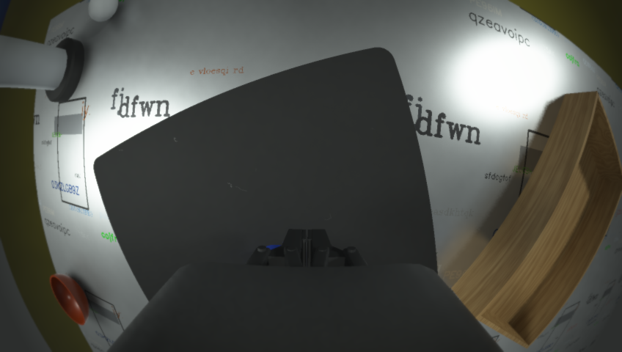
What's the depth of the ball located at column 102, row 9 in this frame (cm)? A rough figure will do. Answer in a sentence. -> Seen from the camera, the ball located at column 102, row 9 lies at a depth of 15 centimeters.
How far is the bin located at column 562, row 232 from where the picture was taken (cm)? A rough figure will do. Answer in a sentence. -> Relative to the camera, the bin located at column 562, row 232 sits at a depth of 21 centimeters.
Quick one: depth of the bowl located at column 69, row 299 (cm)? A rough figure will do. Answer in a sentence. -> Relative to the camera, the bowl located at column 69, row 299 sits at a depth of 24 centimeters.
